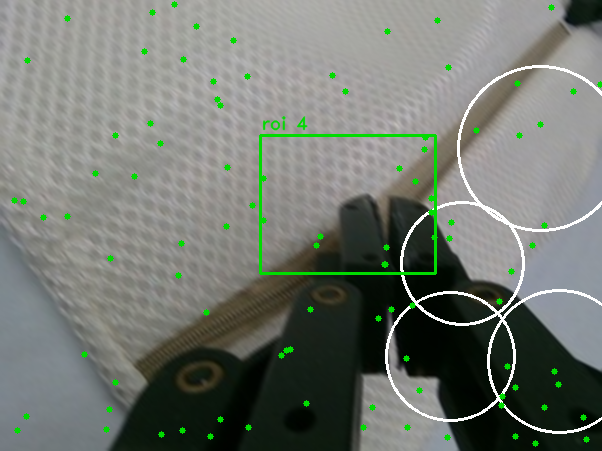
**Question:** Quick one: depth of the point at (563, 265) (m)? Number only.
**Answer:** 0.235

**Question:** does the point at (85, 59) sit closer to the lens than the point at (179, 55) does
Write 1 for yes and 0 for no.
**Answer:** 1

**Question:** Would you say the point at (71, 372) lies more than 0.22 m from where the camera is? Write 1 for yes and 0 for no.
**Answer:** 0

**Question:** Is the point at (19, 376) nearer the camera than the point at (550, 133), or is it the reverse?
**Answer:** point at (19, 376)

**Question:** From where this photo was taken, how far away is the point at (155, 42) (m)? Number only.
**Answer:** 0.134

